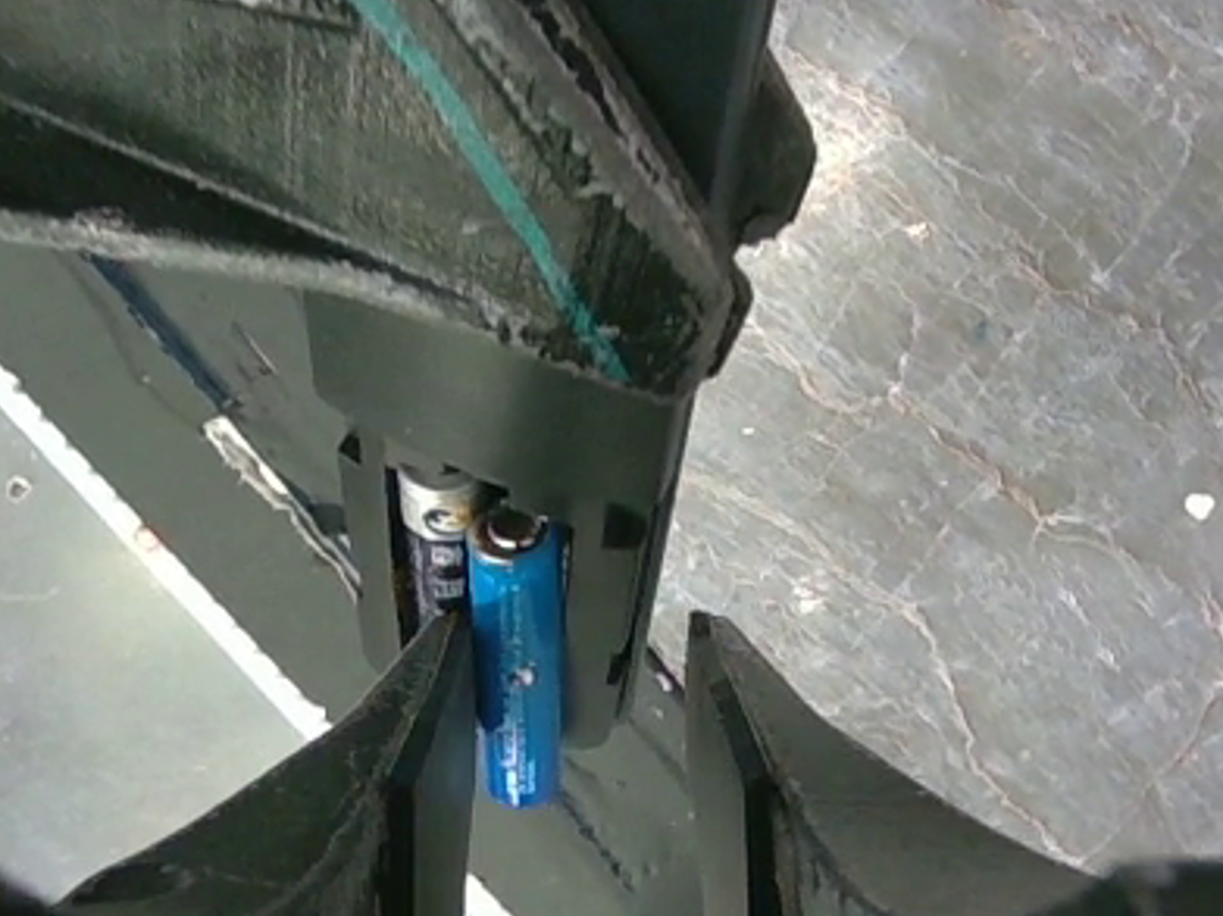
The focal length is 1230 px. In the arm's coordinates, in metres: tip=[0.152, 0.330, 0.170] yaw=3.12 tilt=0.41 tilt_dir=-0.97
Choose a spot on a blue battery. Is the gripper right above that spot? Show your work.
Blue battery: at (514, 661)
Going straight down, the gripper lands at: (576, 629)
Gap right in the picture ≈ -0.005 m
Gap up in the picture ≈ 0.001 m
Picture right, in the arm's axes = (cos(yaw), sin(yaw)) = (cos(3.12), sin(3.12)) = (-1.000, 0.022)
Picture up, in the arm's axes = (-sin(yaw), cos(yaw)) = (-0.022, -1.000)
Move = gap right * picture right + gap up * picture up = -0.005 * (-1.000, 0.022) + 0.001 * (-0.022, -1.000) = (0.005, -0.001) m
Target = tip + move = (0.152, 0.330) + (0.005, -0.001) = (0.157, 0.329) m
Length of the move = sqrt(0.005^2 + (-0.001)^2) = 0.005 m
Lined up (within 0.02 m)? 0.005 < 0.02, so yes
